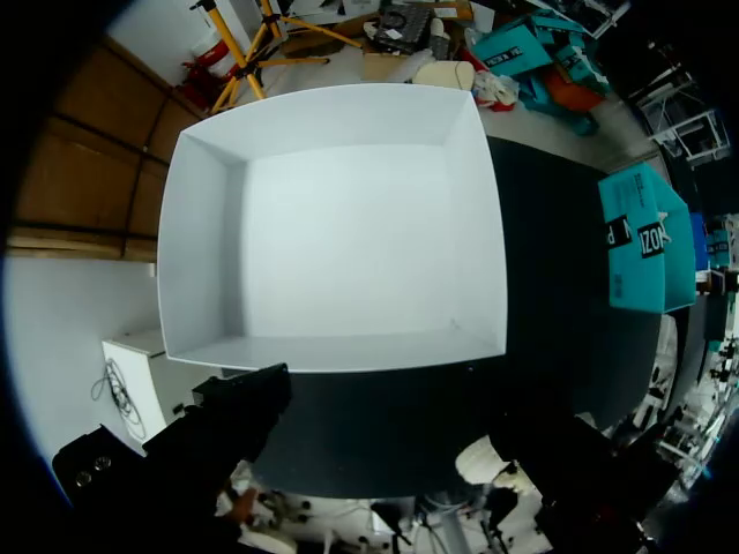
Distance from point x=174, y=367 to point x=397, y=462 (centimetres)?
=> 149.2 cm
Farther one, point x=187, y=377 or point x=397, y=462?
=> point x=187, y=377
Let me know the depth of point x=452, y=266. Measure in centimetres.
=> 34.4 cm
How far away from the viewer does point x=520, y=249 sit (centimetres)?
=> 34.5 cm
